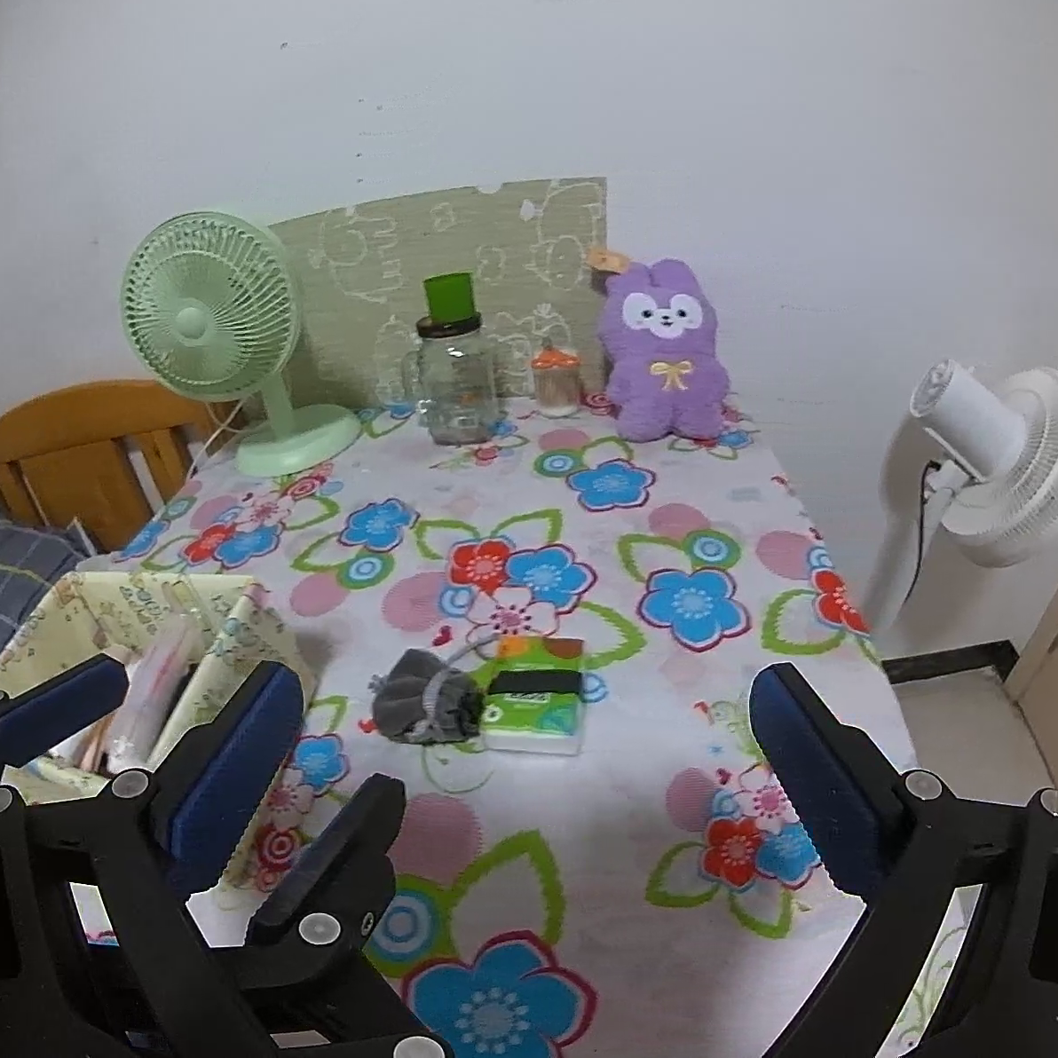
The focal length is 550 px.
**Question:** If the green desk fan slides left in the image, does the sideways gap between it and the green tissue pack get smaller?
**Answer:** no

**Question:** Which direction, right or left, is a sideways-moving arm going if it passes over the green desk fan before the purple plush rabbit?
**Answer:** right

**Question:** If the camera photo were rotated 180 degrees, which side of the purple plush rabbit would the grey drawstring pouch appear on: right or left?
**Answer:** right

**Question:** Suppose a leash fixed at the camera lets a toy go as far as the purple plush rabbit at most. Could the toy get to the grey drawstring pouch?
**Answer:** yes

**Question:** Compared with the purple plush rabbit, is the grey drawstring pouch the object that calls for a narrower grip from the robot hand?
**Answer:** yes

**Question:** Would an on-camera flash light the green desk fan more strongly than the grey drawstring pouch?
**Answer:** no

